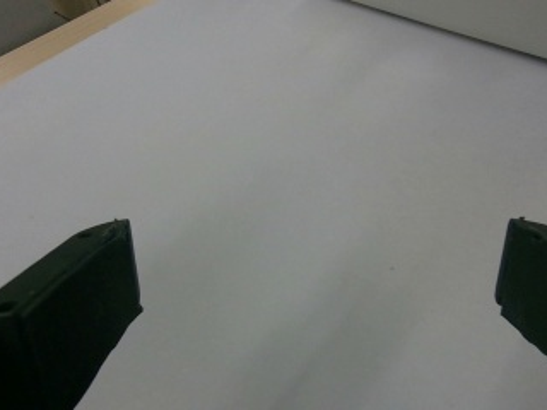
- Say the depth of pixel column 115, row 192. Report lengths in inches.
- About 10 in from the camera.
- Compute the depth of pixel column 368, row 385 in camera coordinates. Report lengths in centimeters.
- Its depth is about 16 cm.
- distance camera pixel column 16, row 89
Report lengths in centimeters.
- I'd say 33 cm.
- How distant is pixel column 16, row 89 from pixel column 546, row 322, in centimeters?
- Looks like 40 cm.
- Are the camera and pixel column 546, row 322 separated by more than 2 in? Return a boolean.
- true
